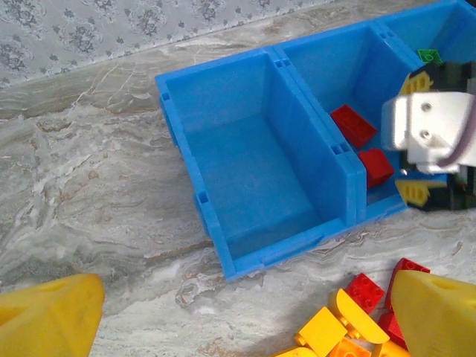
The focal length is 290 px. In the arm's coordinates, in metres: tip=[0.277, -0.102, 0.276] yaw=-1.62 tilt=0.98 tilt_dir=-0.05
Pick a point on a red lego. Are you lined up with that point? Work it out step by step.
Red lego: at (355, 129)
Going straight down, the gripper lands at: (245, 333)
Gap right in the picture ≈ 0.159 m
Gap up in the picture ≈ 0.259 m
Picture right, in the arm's axes = (cos(yaw), sin(yaw)) = (cos(-1.62), sin(-1.62)) = (-0.049, -0.999)
Picture up, in the arm's axes = (-sin(yaw), cos(yaw)) = (0.999, -0.049)
Move = gap right · picture right + gap up · picture up = 0.159 · (-0.049, -0.999) + 0.259 · (0.999, -0.049) = (0.251, -0.172) m
Target = tip + move = (0.277, -0.102) + (0.251, -0.172) = (0.528, -0.274) m
Length of the move = √(0.251² + (-0.172)²) = 0.304 m
Lined up (within 0.02 m)? 0.304 ≥ 0.02, so no
